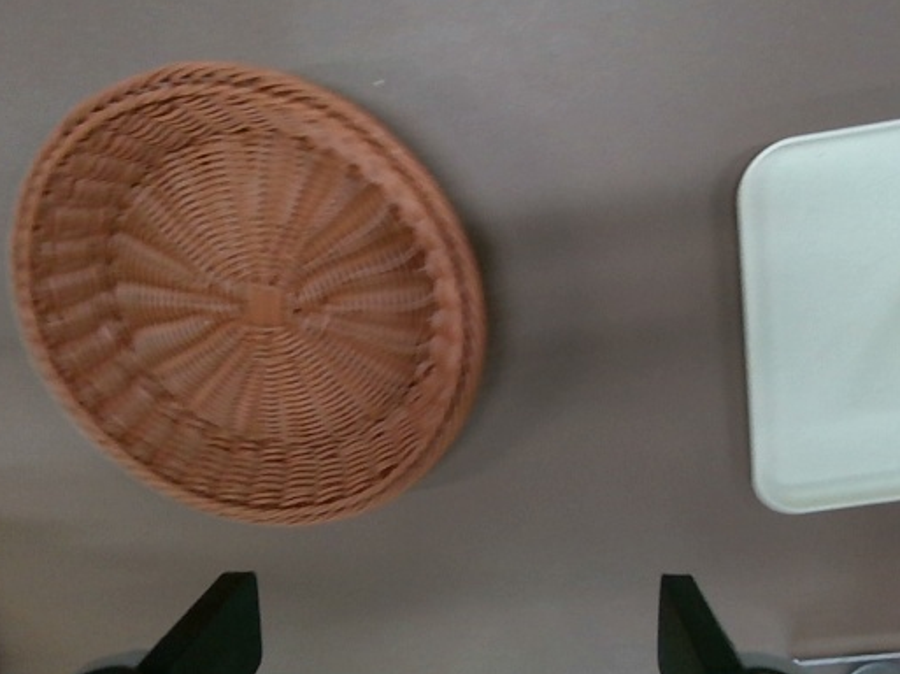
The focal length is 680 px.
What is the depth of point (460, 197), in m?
0.435
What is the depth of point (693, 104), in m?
0.409
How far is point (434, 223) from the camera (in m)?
0.385
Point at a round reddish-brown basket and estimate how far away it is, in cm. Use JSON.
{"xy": [251, 299], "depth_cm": 45.4}
